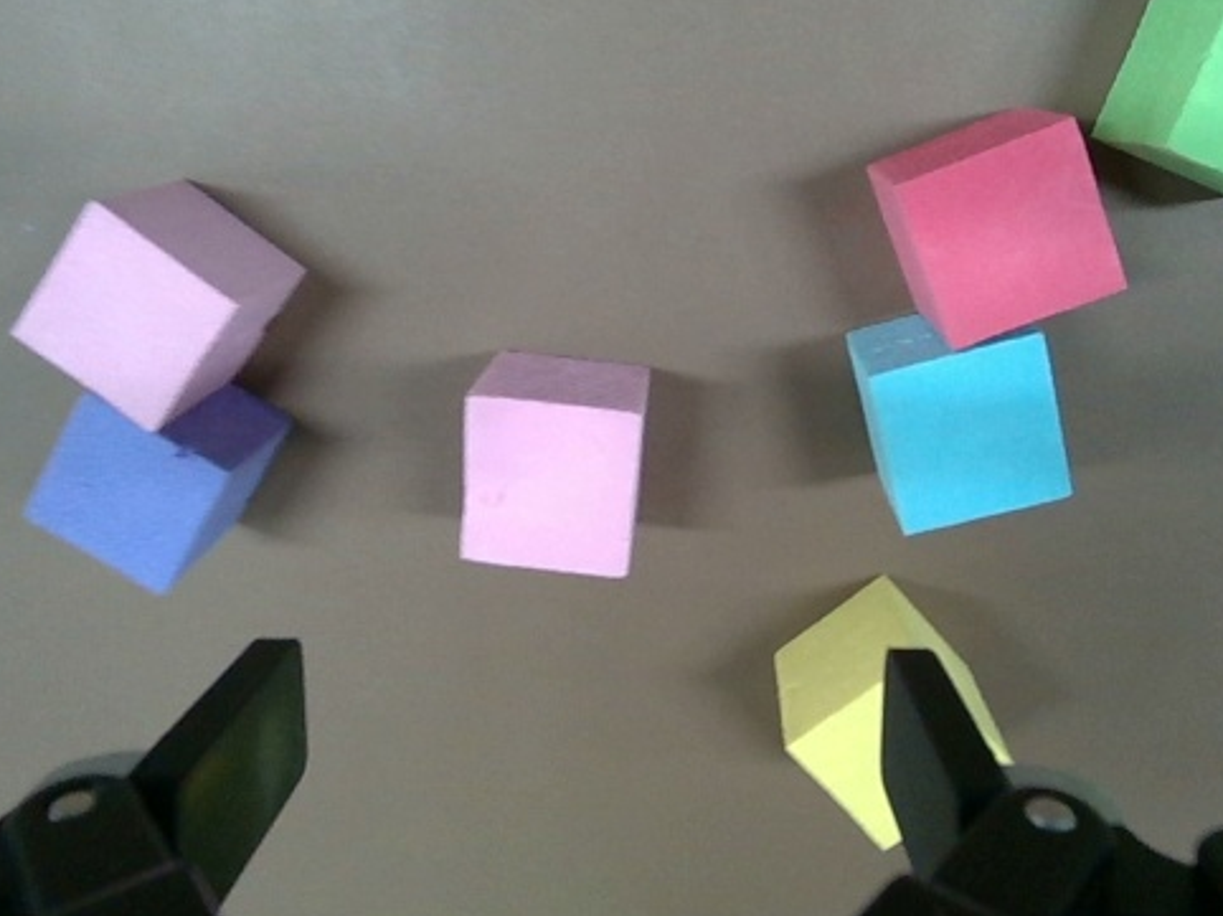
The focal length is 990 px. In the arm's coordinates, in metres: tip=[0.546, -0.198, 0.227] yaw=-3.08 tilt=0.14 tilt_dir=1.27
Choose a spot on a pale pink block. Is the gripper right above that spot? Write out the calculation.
Pale pink block: pixel (551, 422)
Going straight down, the gripper lands at: (660, 353)
Error right in the image ≈ -0.036 m
Error up in the image ≈ -0.009 m
Image right, in the arm's axes = (cos(yaw), sin(yaw)) = (cos(-3.08), sin(-3.08)) = (-0.998, -0.062)
Image up, in the arm's axes = (-sin(yaw), cos(yaw)) = (0.062, -0.998)
Move = error right × image right + error up × image up = -0.036 × (-0.998, -0.062) + (-0.009) × (0.062, -0.998) = (0.035, 0.011) m
New position = tip + move = (0.546, -0.198) + (0.035, 0.011) = (0.581, -0.187) m
Length of the move = √(0.035² + 0.011²) = 0.037 m
Lined up (within 0.02 m)? 0.037 ≥ 0.02, so no
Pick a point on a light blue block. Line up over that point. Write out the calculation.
Light blue block: pixel (962, 422)
Going straight down, the gripper lands at: (660, 353)
Error right in the image ≈ 0.105 m
Error up in the image ≈ -0.009 m
Image right, in the arm's axes = (cos(yaw), sin(yaw)) = (cos(-3.08), sin(-3.08)) = (-0.998, -0.062)
Image up, in the arm's axes = (-sin(yaw), cos(yaw)) = (0.062, -0.998)
Move = error right × image right + error up × image up = 0.105 × (-0.998, -0.062) + (-0.009) × (0.062, -0.998) = (-0.105, 0.002) m
New position = tip + move = (0.546, -0.198) + (-0.105, 0.002) = (0.441, -0.196) m
Length of the move = √((-0.105)² + 0.002²) = 0.105 m
Lined up before moving (within 0.02 m)? 0.105 ≥ 0.02, so no
